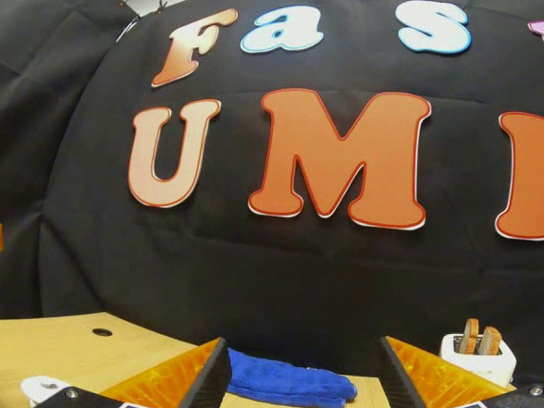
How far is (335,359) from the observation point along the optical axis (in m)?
0.516

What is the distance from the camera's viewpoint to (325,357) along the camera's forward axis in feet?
1.717

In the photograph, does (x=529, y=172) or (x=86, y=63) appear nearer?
(x=529, y=172)

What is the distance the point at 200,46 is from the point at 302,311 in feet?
2.799

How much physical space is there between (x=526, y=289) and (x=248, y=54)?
86.2 centimetres

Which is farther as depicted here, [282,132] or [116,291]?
[116,291]

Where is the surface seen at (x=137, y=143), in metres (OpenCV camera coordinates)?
(-0.374, -0.189, 0.751)

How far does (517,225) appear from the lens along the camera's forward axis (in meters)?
0.388

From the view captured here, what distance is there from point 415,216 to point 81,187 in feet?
3.095

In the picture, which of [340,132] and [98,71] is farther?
[98,71]

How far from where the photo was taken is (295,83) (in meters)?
0.602

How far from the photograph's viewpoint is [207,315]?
0.622 meters

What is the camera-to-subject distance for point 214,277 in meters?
0.622

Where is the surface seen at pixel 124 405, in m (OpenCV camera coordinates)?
(-0.052, 0.074, 0.067)

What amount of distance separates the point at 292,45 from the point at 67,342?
940 millimetres

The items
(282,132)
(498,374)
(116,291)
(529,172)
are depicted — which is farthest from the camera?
(116,291)

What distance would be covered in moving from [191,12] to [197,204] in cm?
82.1

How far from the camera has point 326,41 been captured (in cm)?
60.0

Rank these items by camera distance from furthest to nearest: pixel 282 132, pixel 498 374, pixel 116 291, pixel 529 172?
pixel 116 291, pixel 282 132, pixel 529 172, pixel 498 374

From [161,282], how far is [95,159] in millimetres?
500

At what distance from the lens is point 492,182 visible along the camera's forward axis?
16.52 inches

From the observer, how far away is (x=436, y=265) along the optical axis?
0.454 meters

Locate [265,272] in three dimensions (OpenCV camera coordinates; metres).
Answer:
(-0.013, 0.154, 0.578)
